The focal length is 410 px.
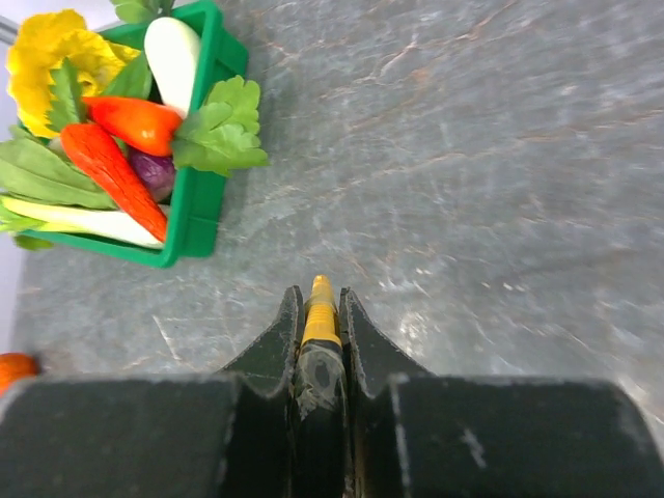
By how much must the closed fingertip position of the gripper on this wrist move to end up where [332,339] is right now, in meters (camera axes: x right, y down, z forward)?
(0.003, 0.003, -0.055)

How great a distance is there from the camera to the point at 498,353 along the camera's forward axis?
0.262m

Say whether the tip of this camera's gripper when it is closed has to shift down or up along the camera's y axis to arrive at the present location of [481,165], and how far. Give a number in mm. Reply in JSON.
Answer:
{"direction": "up", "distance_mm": 77}

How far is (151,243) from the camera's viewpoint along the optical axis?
1.245 ft

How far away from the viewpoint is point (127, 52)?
0.455m

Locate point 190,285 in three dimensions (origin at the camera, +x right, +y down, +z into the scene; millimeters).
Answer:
(-146, 38, 422)

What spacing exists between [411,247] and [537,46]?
161mm

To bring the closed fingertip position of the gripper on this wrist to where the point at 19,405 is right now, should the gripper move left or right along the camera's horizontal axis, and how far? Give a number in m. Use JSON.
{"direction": "left", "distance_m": 0.023}

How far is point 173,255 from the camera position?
0.353 metres

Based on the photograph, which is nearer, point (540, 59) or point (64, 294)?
point (540, 59)

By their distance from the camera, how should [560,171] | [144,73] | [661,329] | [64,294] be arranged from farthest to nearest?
1. [64,294]
2. [144,73]
3. [560,171]
4. [661,329]

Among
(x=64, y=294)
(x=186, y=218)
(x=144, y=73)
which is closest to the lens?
(x=186, y=218)

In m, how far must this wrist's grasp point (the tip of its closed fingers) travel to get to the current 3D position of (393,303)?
0.164

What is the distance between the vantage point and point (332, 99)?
35.4 centimetres

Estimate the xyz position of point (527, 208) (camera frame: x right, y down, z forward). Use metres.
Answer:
(0.129, -0.027, 0.263)

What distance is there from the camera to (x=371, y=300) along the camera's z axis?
12.33 inches

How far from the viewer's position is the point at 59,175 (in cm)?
42.2

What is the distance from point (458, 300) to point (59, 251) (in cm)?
55.8

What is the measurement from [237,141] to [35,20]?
27.0 cm

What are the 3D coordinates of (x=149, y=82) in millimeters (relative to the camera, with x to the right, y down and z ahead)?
(-173, -160, 385)

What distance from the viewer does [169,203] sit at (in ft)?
1.317

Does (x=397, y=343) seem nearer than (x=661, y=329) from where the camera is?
No

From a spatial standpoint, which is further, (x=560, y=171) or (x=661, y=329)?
(x=560, y=171)

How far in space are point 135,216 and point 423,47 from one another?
0.926 ft

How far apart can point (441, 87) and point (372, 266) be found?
0.144m

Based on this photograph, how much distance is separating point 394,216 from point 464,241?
56mm

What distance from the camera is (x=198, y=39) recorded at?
37.7 centimetres
